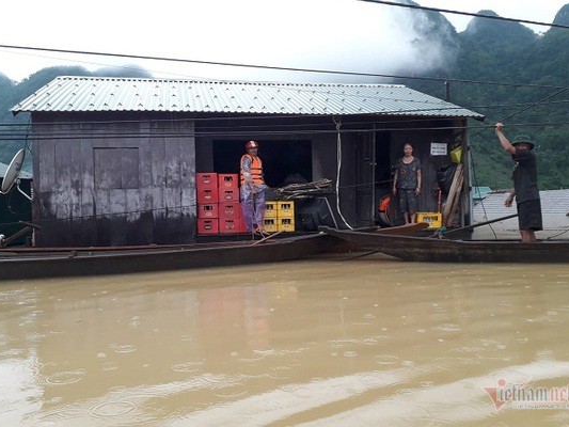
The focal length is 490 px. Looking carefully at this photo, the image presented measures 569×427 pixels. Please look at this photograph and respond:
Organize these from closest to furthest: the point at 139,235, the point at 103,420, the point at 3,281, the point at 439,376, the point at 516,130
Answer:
1. the point at 103,420
2. the point at 439,376
3. the point at 3,281
4. the point at 139,235
5. the point at 516,130

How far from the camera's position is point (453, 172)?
11.0 metres

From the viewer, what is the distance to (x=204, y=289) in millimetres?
5859

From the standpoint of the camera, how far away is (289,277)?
6.70 meters

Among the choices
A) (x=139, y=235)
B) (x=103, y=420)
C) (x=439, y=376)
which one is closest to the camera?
(x=103, y=420)

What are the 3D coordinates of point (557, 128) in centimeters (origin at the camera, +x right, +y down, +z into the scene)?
(1565, -486, 2846)

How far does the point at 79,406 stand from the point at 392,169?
30.9 ft

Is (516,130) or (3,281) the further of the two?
(516,130)

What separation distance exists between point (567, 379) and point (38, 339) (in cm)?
378

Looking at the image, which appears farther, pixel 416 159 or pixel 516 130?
pixel 516 130

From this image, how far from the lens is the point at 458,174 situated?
35.9 ft

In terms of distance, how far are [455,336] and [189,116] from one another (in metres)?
7.59

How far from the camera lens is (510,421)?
2471 mm

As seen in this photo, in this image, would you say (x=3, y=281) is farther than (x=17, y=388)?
Yes

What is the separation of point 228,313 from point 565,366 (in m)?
2.76

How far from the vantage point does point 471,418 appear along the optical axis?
8.10 feet

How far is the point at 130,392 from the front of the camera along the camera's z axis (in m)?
2.82

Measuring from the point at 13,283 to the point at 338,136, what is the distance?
7.02m

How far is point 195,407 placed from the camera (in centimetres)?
261

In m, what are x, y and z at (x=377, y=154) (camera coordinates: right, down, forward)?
(2.35, -1.50, 12.48)

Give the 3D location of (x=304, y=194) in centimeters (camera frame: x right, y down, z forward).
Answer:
(42, -39, 1021)

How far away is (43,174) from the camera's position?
928 cm

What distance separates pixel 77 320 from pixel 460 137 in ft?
30.1
